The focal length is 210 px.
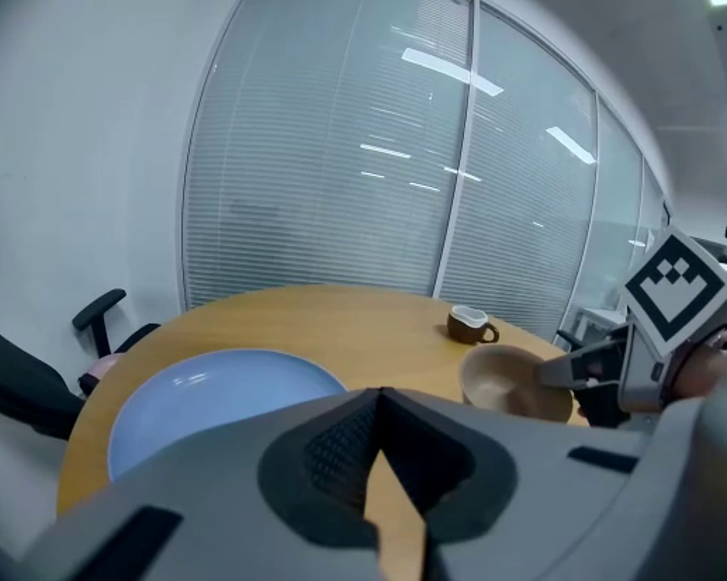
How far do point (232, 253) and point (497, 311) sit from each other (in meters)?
1.227

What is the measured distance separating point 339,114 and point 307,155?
0.187 metres

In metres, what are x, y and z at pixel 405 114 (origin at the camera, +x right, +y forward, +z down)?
(0.147, 0.637, -0.652)

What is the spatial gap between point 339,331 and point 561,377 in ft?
1.234

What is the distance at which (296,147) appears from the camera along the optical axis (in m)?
0.632

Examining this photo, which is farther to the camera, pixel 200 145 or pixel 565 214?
pixel 565 214

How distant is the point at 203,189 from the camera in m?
0.621

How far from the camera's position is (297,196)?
689 millimetres

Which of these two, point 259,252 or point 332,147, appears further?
point 259,252

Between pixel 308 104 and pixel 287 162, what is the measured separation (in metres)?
0.222

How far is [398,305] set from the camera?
64.2 cm

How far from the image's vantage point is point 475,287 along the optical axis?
0.906 meters

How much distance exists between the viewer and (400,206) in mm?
752

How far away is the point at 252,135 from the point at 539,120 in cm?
128.1

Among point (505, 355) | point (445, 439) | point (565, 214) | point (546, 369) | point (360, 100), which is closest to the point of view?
point (445, 439)

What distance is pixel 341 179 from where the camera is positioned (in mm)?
692

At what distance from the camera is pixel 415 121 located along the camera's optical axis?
2.133 feet

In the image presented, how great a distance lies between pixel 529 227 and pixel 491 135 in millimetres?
473

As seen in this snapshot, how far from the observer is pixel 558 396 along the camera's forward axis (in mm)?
136

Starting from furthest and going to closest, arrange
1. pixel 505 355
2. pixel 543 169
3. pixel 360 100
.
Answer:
pixel 543 169 → pixel 360 100 → pixel 505 355

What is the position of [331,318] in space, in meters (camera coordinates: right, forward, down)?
(-0.075, 0.487, 0.065)

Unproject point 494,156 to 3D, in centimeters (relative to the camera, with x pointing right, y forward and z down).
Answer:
(55.1, 71.8, -57.5)
